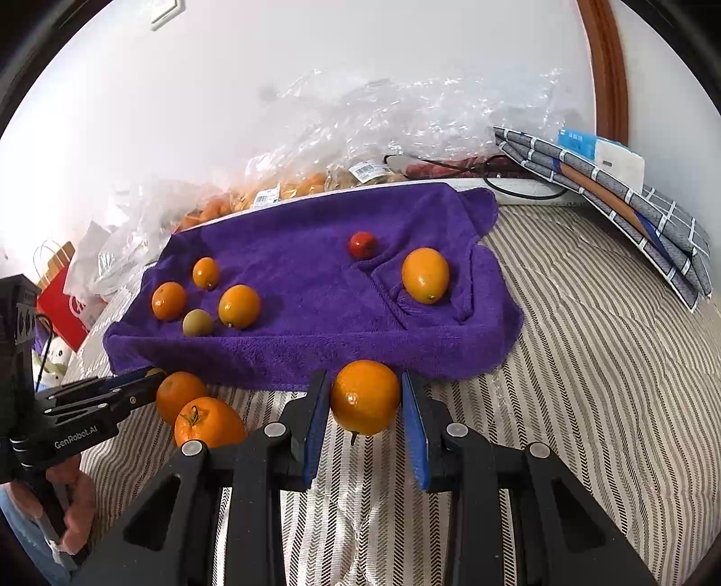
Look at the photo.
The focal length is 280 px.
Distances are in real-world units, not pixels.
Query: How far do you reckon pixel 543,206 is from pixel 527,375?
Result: around 24.6 centimetres
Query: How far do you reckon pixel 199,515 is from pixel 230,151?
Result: around 53.6 centimetres
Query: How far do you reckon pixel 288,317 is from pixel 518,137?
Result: around 32.1 centimetres
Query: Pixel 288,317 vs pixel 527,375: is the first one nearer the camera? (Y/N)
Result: N
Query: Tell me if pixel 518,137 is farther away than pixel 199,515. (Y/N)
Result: Y
